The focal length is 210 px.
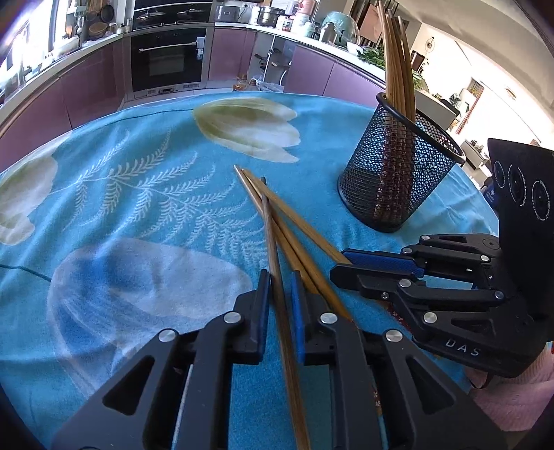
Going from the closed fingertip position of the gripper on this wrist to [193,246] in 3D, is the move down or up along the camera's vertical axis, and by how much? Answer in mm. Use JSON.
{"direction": "up", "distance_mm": 20}

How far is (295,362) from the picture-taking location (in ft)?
0.326

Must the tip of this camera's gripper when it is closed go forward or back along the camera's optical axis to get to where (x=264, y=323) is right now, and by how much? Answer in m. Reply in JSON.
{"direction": "back", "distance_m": 0.052}

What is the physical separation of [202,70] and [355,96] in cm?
175.5

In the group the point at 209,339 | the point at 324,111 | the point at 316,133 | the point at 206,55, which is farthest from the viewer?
the point at 206,55

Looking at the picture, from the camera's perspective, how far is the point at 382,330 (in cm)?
12.0

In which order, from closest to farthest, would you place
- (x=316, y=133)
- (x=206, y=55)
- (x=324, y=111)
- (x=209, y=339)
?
(x=209, y=339) → (x=316, y=133) → (x=324, y=111) → (x=206, y=55)

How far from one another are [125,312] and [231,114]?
215mm

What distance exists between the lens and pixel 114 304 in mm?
90

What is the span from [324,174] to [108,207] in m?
0.191

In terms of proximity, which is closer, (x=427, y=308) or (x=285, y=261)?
(x=427, y=308)

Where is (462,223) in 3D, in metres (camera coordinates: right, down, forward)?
(0.266, -0.001, 0.224)

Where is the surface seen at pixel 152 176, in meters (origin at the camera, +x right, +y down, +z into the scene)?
(-0.104, -0.038, 0.149)

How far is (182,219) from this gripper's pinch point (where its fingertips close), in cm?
7.6

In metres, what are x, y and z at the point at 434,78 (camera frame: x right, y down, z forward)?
(3.298, -3.077, 2.776)

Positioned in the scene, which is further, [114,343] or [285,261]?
[285,261]

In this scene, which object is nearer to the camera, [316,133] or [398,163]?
[398,163]

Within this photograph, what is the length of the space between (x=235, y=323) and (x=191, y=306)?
4.6 cm

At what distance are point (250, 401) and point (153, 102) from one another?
0.291 m

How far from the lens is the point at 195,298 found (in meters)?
0.109

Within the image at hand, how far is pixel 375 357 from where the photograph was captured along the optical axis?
0.200 ft

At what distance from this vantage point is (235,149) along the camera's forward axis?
0.191m

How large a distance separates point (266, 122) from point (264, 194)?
11.9 centimetres

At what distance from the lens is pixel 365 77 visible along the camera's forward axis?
2.149ft

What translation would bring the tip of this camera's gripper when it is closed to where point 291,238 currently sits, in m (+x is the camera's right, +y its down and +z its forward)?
(0.008, -0.025, 0.013)

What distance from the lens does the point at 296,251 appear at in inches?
5.47

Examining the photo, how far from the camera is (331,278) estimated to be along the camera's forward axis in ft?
0.432
